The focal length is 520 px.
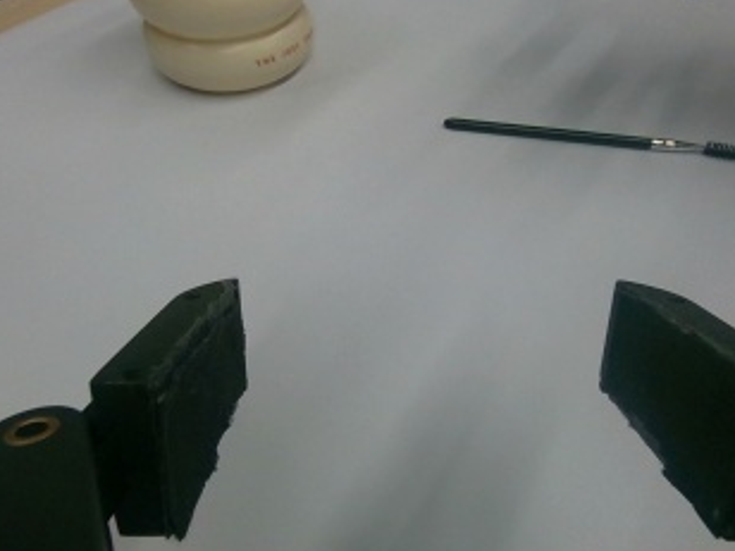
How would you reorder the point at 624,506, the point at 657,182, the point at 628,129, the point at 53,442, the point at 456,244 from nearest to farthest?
the point at 53,442 < the point at 624,506 < the point at 456,244 < the point at 657,182 < the point at 628,129

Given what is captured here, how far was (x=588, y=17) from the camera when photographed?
0.373 m

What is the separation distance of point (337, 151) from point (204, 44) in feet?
0.316

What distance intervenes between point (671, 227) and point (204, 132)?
250 mm

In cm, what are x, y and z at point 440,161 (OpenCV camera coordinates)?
(3.9, -6.1, 27.8)

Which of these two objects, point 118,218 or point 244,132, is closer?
point 118,218

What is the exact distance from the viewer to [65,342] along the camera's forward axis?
210 mm

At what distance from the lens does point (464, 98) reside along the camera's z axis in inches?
12.26

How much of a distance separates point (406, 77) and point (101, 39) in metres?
0.208

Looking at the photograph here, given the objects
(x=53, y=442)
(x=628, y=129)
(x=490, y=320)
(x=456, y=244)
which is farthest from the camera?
(x=628, y=129)

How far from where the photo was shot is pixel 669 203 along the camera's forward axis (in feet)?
0.848

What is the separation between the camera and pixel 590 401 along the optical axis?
0.194 meters

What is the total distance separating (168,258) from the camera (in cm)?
23.6

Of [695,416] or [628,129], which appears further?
[628,129]

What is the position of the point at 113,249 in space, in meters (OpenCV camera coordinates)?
(-0.116, -0.012, 0.239)

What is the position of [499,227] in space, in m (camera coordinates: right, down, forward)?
(0.064, -0.023, 0.248)

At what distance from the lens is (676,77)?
0.328 meters

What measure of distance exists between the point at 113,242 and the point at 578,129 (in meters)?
0.254

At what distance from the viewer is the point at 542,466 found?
0.179 m

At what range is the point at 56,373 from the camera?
0.659 feet

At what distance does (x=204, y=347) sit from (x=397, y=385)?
0.129 metres

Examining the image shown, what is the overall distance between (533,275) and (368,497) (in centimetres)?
12.0

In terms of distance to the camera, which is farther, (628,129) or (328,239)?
(628,129)
